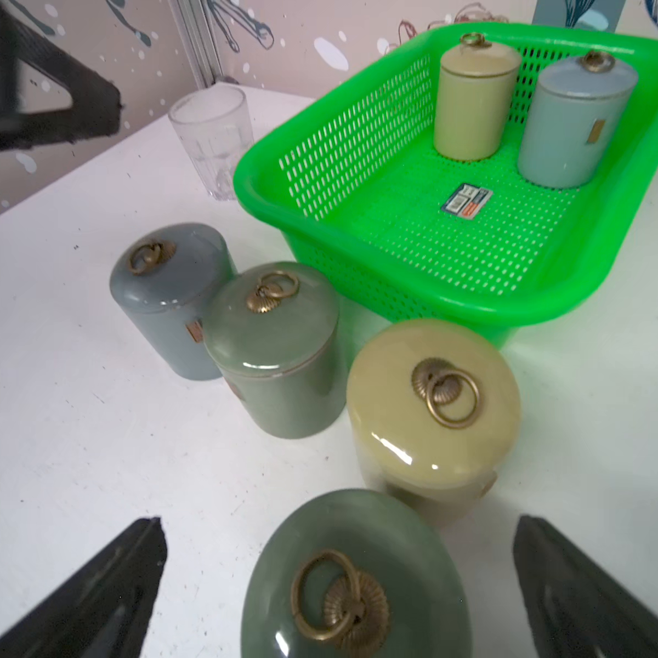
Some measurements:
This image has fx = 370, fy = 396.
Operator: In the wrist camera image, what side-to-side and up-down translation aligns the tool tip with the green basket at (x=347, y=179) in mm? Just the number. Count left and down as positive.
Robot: -8, -43
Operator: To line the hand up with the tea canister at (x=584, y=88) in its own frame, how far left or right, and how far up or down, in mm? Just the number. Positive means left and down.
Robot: -210, -117
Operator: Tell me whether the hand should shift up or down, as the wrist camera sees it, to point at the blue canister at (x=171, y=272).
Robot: up
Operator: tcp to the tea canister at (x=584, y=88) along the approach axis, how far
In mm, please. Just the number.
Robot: 306
